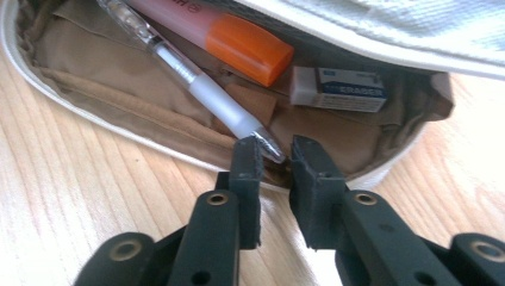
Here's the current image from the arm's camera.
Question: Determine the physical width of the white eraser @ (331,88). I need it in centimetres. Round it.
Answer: ~2 centimetres

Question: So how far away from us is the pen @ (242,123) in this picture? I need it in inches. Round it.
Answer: ~4 inches

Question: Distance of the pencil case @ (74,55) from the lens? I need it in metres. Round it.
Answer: ~0.14 metres

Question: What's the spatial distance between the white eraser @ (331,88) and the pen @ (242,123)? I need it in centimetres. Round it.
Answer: ~5 centimetres

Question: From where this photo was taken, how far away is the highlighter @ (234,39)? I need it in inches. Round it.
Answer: ~5 inches

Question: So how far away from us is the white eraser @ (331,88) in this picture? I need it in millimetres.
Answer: ~124 millimetres

